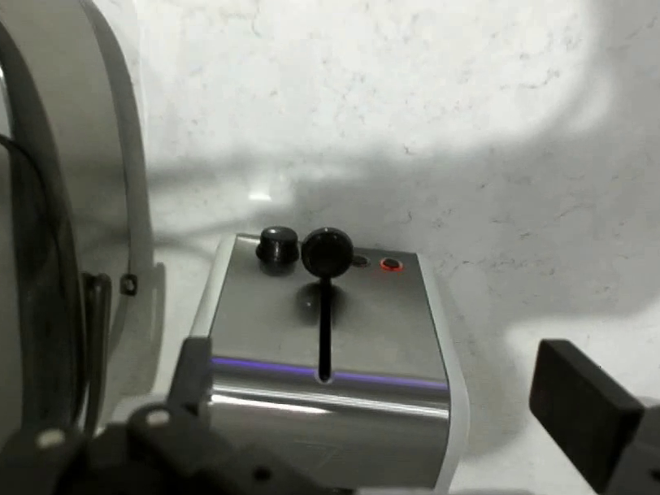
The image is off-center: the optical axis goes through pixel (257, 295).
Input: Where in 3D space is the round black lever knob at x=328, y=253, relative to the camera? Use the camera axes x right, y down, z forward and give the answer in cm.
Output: (4.2, -2.5, 36.0)
